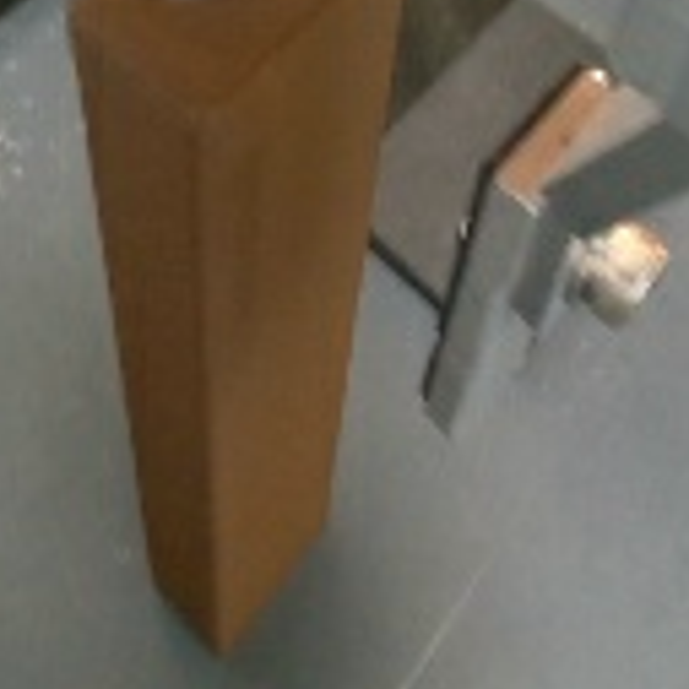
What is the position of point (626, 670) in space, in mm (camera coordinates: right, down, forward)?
(76, 67, 245)

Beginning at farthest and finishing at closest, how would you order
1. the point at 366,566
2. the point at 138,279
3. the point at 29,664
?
the point at 366,566, the point at 29,664, the point at 138,279

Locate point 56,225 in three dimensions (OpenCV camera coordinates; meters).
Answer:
(-0.102, -0.032, 0.290)

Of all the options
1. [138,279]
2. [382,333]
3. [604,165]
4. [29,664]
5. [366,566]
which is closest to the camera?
[604,165]

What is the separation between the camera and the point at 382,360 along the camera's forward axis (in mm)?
280

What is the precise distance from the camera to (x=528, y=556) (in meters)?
0.256

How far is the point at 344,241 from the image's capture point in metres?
0.165

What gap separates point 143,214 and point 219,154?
0.023m

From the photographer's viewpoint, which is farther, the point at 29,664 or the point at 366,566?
the point at 366,566

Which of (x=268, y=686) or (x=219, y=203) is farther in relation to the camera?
(x=268, y=686)

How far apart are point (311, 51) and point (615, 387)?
0.191 m

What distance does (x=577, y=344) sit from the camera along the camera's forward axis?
0.292 metres

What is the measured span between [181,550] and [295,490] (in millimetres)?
30

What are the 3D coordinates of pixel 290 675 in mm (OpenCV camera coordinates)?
(-15, 68, 231)

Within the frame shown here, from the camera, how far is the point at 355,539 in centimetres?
25.2

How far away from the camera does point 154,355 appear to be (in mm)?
156

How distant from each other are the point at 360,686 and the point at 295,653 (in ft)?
0.061

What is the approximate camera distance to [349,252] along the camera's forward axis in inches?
6.67

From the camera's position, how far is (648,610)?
253mm

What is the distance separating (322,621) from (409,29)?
16.9 cm

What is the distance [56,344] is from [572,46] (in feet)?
0.706

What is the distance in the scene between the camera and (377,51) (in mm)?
140

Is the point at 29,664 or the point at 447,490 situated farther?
the point at 447,490
